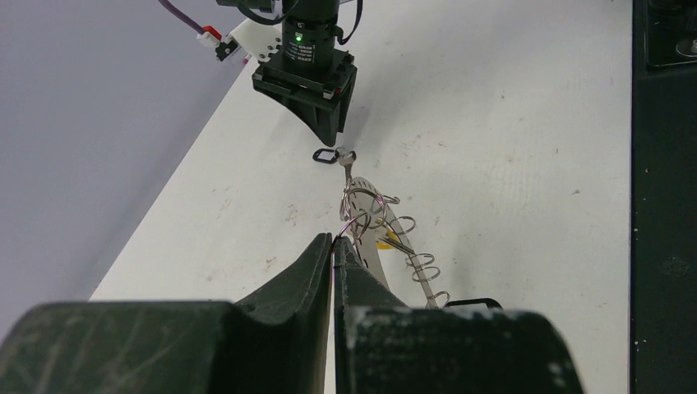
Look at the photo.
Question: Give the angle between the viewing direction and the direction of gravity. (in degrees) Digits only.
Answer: 45

